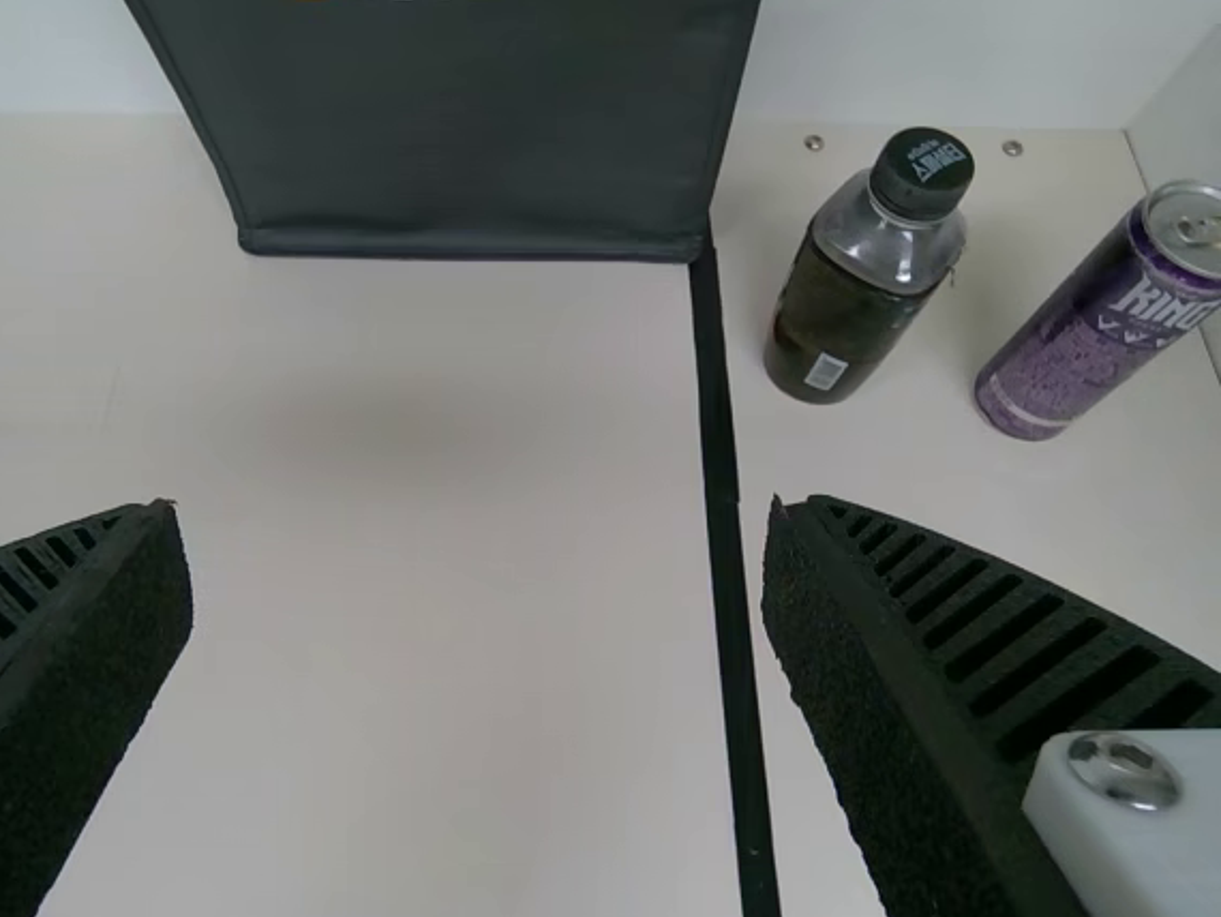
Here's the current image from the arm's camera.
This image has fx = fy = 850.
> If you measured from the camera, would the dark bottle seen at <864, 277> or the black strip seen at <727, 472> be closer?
dark bottle
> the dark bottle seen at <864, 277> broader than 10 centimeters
nope
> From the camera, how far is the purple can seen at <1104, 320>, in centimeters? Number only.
39.6
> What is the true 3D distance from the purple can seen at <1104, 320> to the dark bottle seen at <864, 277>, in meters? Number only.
0.117
